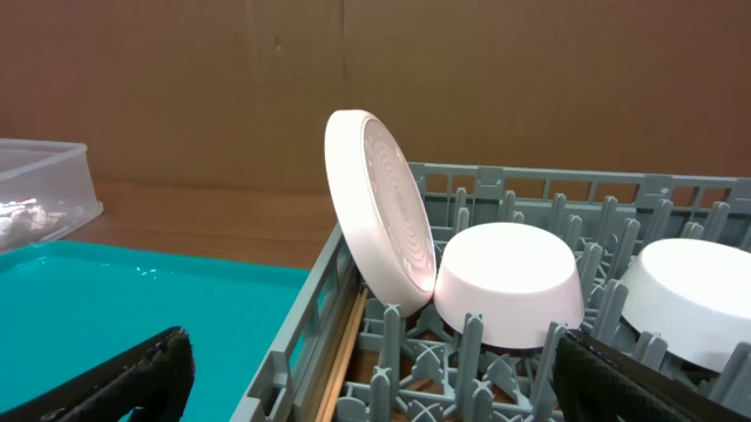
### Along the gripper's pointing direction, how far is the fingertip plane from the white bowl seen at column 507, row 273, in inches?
Estimated 6.3 in.

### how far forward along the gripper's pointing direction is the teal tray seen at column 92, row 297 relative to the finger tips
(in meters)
It's 0.252 m.

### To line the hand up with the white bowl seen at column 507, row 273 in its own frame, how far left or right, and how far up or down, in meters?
It's 0.097 m to the right and 0.085 m down in the gripper's frame.

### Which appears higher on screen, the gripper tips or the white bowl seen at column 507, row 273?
The white bowl seen at column 507, row 273 is higher in the picture.

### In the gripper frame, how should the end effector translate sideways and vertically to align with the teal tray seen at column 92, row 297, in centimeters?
In the end effector's frame, pointing the fingers straight at the teal tray seen at column 92, row 297 calls for a shift of 29.9 cm to the left and 17.9 cm down.

